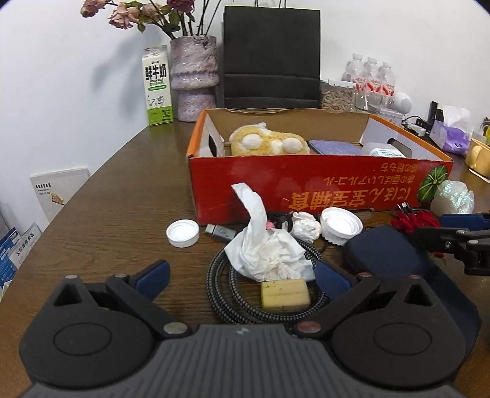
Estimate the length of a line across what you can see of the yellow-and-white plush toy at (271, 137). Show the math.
Physical size ≈ 9.7 cm
Opposite edges: (229, 139), (302, 137)
Size in pixels = √((302 - 229)² + (139 - 137)²) = 73 px
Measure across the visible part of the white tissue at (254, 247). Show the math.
Physical size ≈ 4.3 cm
Opposite edges: (232, 266), (276, 229)
Size in pixels = √((276 - 232)² + (266 - 229)²) = 57 px
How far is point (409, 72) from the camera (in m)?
0.563
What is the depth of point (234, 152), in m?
0.292
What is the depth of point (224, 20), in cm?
43.9
